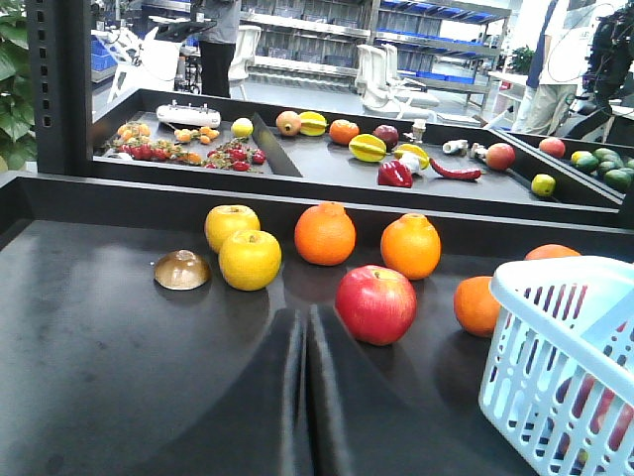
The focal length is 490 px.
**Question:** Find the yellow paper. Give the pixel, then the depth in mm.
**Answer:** I can't see the yellow paper here.

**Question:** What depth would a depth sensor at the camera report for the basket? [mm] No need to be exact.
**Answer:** 414 millimeters

